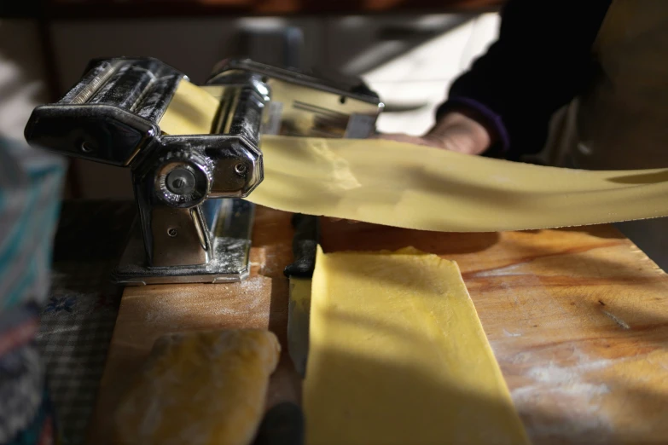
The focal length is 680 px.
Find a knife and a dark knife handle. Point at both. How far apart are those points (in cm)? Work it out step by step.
Knife: at (300, 286), depth ≈ 51.0 cm
Dark knife handle: at (304, 245), depth ≈ 54.8 cm
Gap in the image plane ≈ 2.9 cm
Depth gap = 54.8 − 51.0 = 3.8 cm
Total distance = √(gap in the image plane² + depth gap²) = √(2.9² + 3.8²) = 4.8 cm
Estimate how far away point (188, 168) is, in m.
0.46
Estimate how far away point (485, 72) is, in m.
0.75
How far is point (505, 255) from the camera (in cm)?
56.3
